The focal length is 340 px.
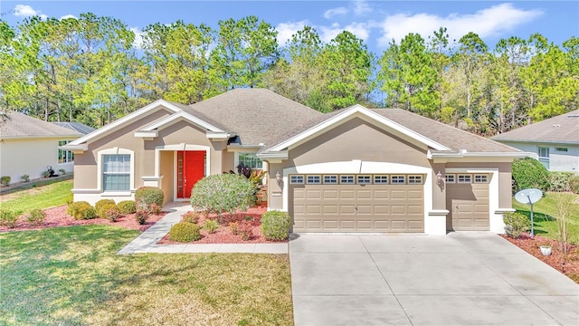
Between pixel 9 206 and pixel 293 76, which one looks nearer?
pixel 9 206

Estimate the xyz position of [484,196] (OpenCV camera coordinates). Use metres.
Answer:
(7.15, 1.21, 12.31)

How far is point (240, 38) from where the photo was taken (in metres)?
41.0

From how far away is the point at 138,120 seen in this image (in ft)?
54.1

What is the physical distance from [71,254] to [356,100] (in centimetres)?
3195

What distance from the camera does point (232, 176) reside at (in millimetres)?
12883

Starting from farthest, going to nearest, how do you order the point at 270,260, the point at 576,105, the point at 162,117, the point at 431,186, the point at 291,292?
the point at 576,105
the point at 162,117
the point at 431,186
the point at 270,260
the point at 291,292

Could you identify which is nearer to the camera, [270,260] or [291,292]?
[291,292]

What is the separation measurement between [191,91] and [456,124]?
1224 inches

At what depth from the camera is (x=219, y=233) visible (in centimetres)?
1189

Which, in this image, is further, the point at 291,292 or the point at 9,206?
the point at 9,206

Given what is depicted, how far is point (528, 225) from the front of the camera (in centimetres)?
1174

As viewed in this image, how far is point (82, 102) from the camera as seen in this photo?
36219 millimetres

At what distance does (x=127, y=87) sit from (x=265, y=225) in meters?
32.6

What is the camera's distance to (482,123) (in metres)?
40.0

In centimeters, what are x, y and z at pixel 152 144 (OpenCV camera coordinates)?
(-650, -88, 1594)

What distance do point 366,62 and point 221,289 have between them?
34.7 m

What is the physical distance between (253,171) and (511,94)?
110 ft

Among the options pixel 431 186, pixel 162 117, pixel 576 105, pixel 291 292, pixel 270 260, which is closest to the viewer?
pixel 291 292

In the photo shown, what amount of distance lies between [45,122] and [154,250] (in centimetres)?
2505

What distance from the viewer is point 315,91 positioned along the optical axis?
36250mm

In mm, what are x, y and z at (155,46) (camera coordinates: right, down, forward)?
(-15575, -13477, 38938)

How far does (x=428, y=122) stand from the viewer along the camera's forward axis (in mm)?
14953
